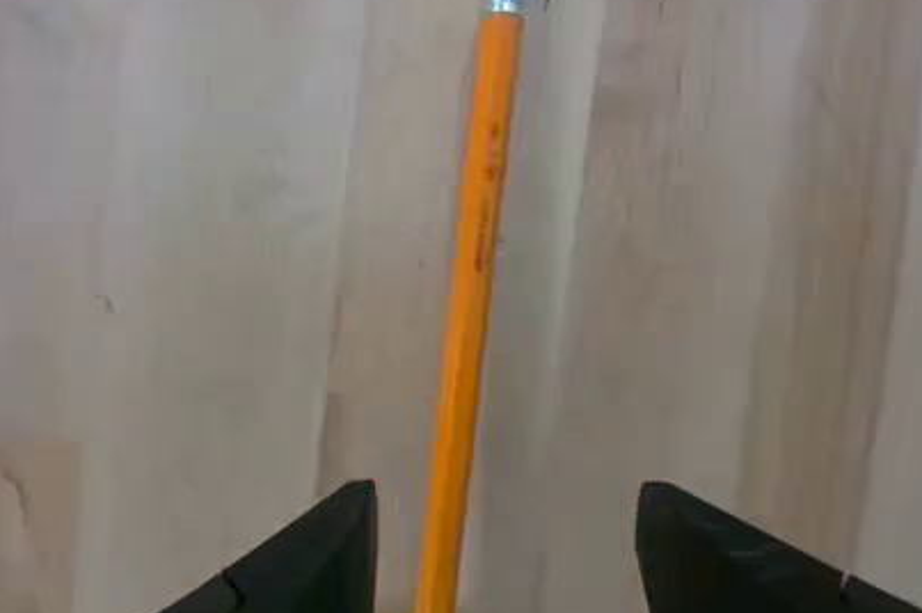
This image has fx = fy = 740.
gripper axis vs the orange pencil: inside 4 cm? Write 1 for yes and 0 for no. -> 0
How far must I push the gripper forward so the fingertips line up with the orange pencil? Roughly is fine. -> 5 cm
